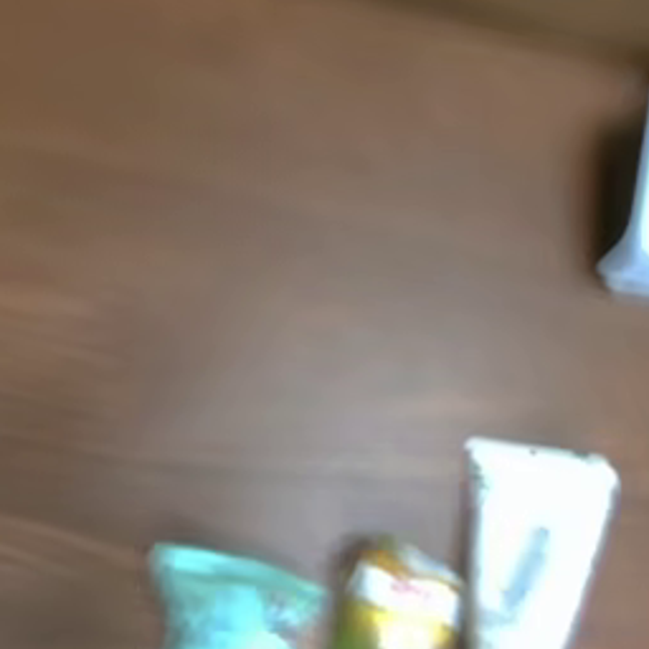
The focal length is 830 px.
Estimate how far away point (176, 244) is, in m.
0.493
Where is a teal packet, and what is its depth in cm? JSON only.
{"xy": [242, 604], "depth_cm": 41.7}
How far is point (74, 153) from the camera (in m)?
0.502
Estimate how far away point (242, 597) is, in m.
0.421
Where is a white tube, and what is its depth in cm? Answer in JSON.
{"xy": [541, 488], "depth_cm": 45.0}
